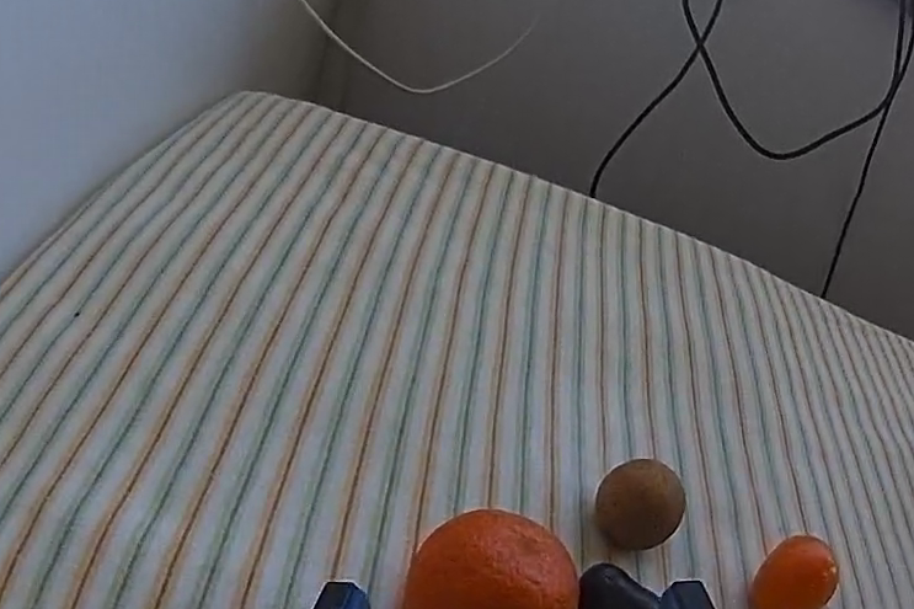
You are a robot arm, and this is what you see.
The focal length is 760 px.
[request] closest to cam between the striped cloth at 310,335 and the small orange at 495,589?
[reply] small orange
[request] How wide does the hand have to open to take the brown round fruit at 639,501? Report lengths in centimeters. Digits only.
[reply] 2.5
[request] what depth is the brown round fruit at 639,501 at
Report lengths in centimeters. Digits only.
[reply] 20.2
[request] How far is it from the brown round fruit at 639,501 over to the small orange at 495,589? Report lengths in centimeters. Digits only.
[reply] 6.4
